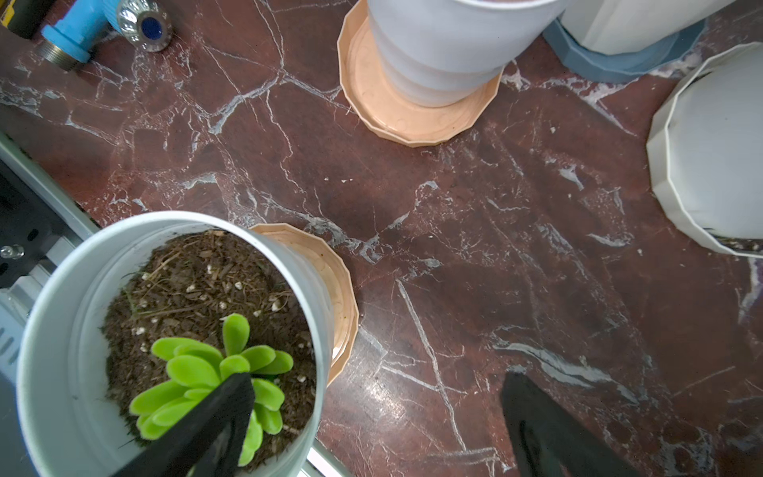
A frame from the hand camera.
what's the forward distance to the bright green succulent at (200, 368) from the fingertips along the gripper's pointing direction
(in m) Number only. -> 0.015
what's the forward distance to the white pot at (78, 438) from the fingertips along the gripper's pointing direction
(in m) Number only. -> 0.007
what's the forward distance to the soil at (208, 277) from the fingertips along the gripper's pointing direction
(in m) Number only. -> 0.058
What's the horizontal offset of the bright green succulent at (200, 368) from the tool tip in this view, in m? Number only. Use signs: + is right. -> -0.076
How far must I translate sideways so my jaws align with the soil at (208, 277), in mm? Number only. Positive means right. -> -92
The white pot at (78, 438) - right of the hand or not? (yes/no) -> no
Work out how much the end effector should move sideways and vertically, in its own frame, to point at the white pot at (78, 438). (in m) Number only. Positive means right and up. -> -0.136, -0.044
